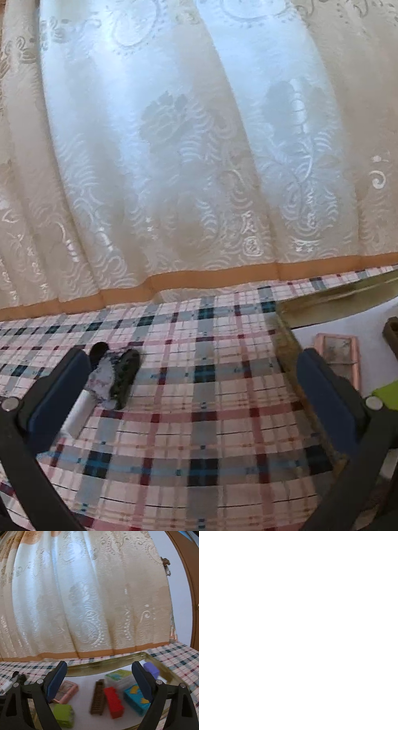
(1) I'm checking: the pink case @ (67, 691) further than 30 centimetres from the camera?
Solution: No
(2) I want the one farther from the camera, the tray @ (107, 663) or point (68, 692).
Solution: The tray @ (107, 663)
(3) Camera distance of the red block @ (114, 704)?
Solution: ~12.5 centimetres
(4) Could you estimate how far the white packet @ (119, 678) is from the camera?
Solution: ~16.9 centimetres
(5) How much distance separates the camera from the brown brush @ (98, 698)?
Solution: ~15.9 centimetres
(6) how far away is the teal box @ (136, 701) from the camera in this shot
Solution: ~12.0 centimetres
